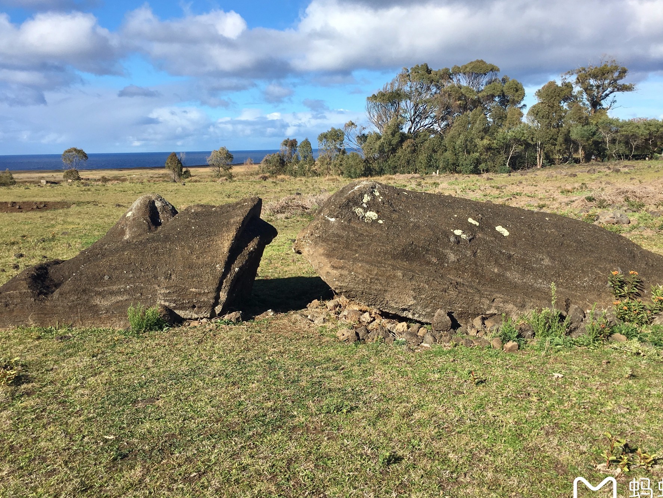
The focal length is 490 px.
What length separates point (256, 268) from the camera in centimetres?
1032

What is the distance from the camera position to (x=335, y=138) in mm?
63256

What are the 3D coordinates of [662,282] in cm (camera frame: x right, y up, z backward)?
(590, -59, -861)

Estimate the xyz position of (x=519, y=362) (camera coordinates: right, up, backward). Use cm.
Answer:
(276, -166, -717)

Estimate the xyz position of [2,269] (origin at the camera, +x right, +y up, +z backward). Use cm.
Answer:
(-920, -56, -1366)

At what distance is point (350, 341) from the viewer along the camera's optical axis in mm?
8329

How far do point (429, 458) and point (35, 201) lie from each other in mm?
29543

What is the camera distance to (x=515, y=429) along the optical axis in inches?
212

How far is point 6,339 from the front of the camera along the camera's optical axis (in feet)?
27.6

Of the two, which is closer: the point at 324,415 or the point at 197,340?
the point at 324,415

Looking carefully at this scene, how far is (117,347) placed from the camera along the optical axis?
808cm

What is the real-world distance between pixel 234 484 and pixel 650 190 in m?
23.6

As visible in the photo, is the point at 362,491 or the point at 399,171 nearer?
the point at 362,491

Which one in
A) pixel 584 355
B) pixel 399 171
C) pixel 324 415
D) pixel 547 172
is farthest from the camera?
pixel 399 171

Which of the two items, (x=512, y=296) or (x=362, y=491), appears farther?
(x=512, y=296)

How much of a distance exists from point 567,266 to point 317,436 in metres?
5.68

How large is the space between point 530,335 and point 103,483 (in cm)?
641

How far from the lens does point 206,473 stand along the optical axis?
4741 millimetres

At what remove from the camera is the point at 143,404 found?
244 inches

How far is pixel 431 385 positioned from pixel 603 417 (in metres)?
2.00

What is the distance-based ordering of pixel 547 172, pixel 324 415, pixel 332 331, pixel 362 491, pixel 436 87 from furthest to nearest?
pixel 436 87 → pixel 547 172 → pixel 332 331 → pixel 324 415 → pixel 362 491

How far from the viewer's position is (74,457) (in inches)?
199

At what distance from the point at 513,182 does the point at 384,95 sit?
125ft
